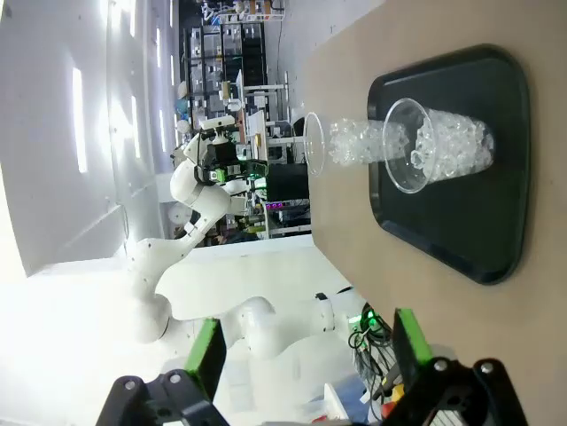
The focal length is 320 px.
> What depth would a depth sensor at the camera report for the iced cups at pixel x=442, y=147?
0.26 m
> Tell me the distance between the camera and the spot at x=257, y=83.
5.51 m
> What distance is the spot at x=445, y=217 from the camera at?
0.39 m
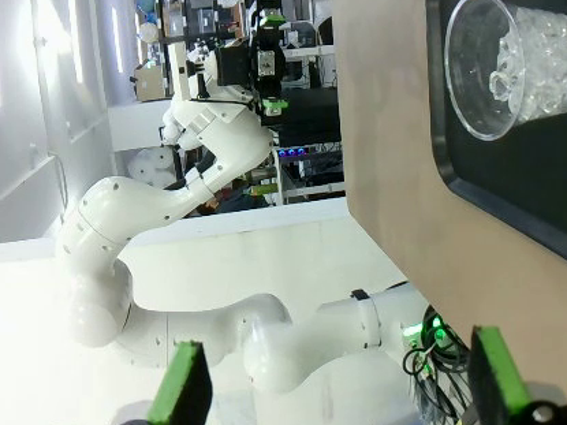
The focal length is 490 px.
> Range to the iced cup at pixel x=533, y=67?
0.25 m
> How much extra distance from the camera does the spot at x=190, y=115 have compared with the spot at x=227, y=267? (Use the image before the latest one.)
3.58 m
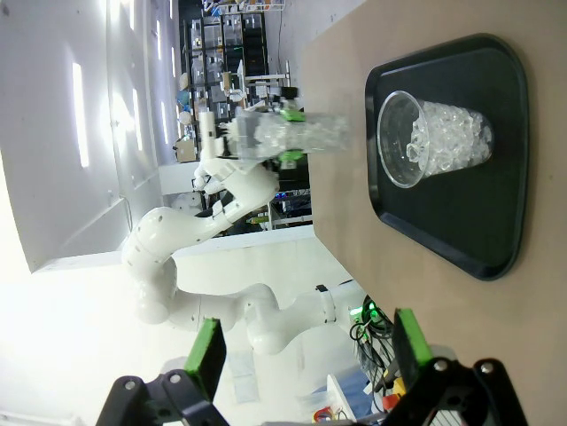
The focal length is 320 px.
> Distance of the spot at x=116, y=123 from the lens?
3.76 m
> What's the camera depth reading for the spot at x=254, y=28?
5.17 m
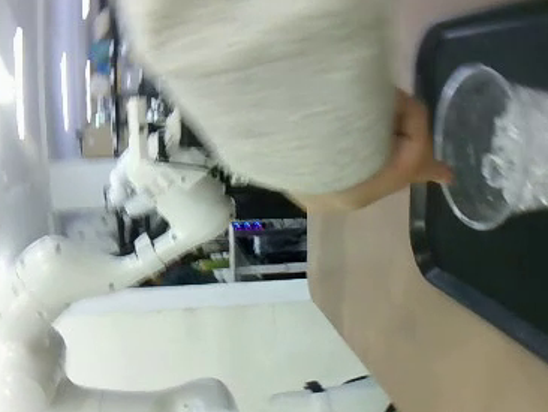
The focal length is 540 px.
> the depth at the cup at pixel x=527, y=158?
0.27 m
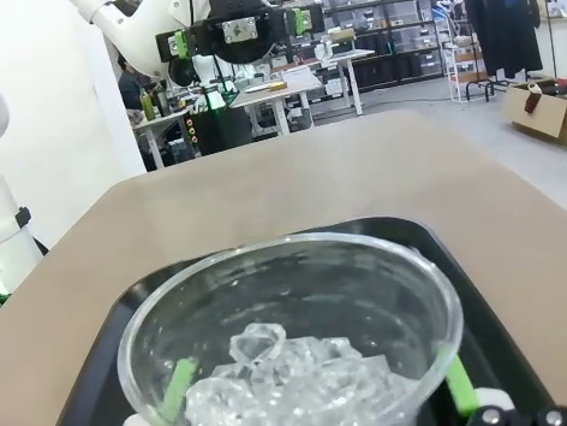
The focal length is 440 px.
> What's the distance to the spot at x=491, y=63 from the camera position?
3.74 m
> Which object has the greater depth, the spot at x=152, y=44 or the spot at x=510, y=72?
The spot at x=510, y=72
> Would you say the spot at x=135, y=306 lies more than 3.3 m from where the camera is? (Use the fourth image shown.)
No
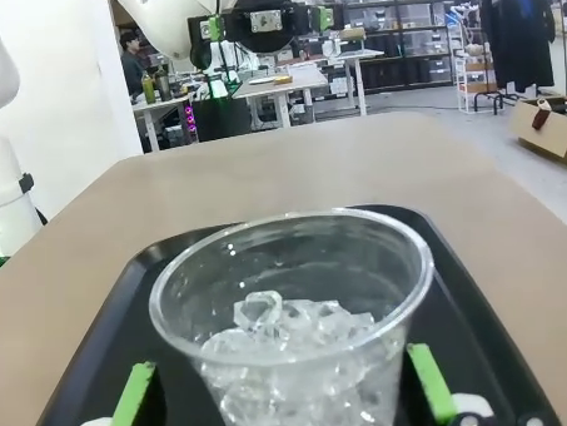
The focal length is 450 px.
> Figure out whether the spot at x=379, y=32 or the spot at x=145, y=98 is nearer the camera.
The spot at x=145, y=98
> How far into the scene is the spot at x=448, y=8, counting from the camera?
5.30 m
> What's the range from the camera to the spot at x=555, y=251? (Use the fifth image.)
0.27 m
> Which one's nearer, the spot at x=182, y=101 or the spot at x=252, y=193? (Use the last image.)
The spot at x=252, y=193
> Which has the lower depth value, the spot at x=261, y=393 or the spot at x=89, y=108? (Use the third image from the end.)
The spot at x=261, y=393
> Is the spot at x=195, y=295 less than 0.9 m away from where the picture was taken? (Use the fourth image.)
No
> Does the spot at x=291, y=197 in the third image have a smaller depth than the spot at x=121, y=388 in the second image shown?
No
